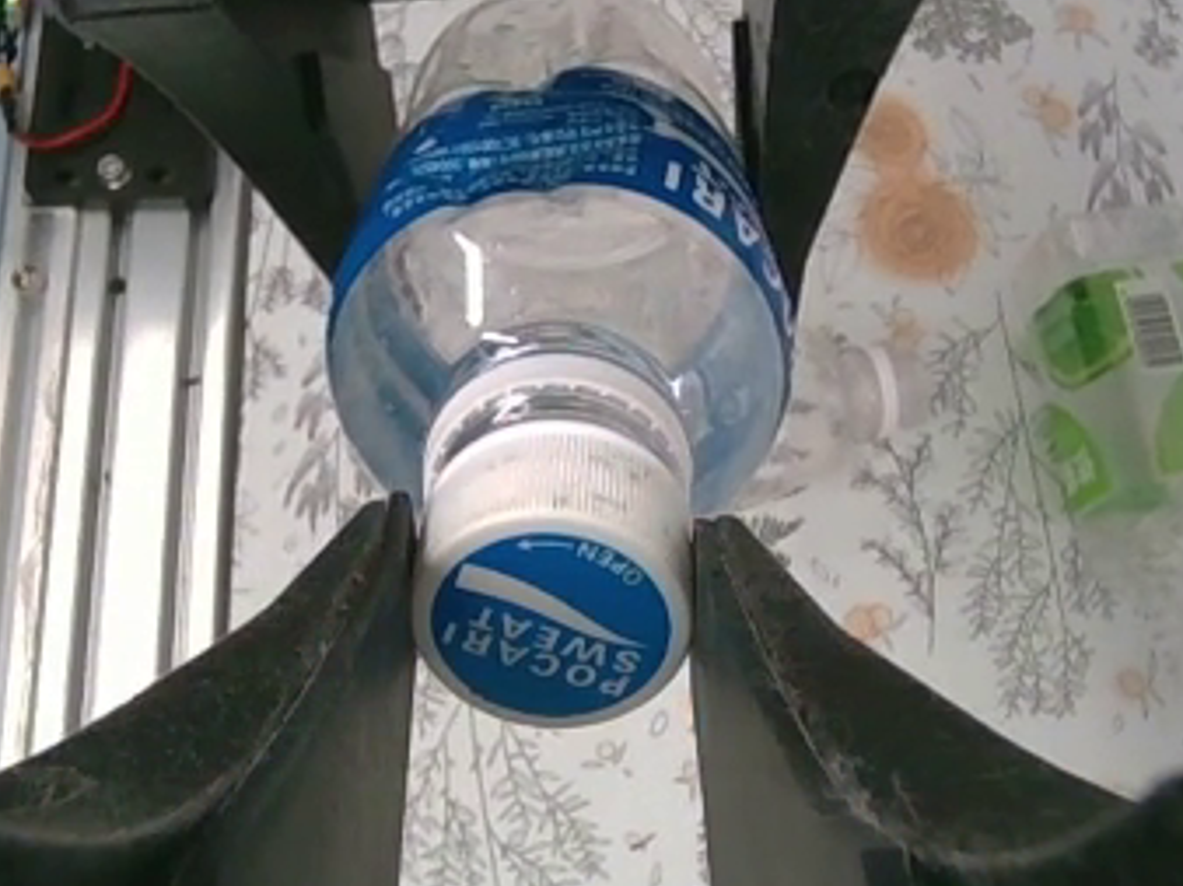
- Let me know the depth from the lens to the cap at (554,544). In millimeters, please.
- 133 millimeters
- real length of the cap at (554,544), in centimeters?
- 4.0 centimeters
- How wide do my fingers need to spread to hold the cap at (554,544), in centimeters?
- 2.6 centimeters
